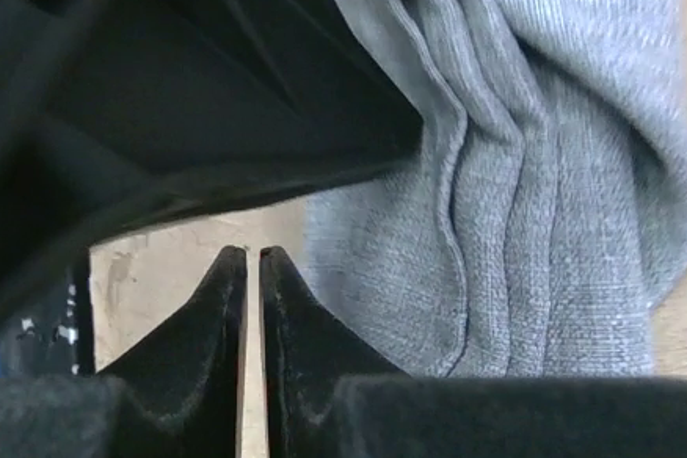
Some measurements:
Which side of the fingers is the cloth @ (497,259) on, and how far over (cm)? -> My estimate is 4.5 centimetres to the right.
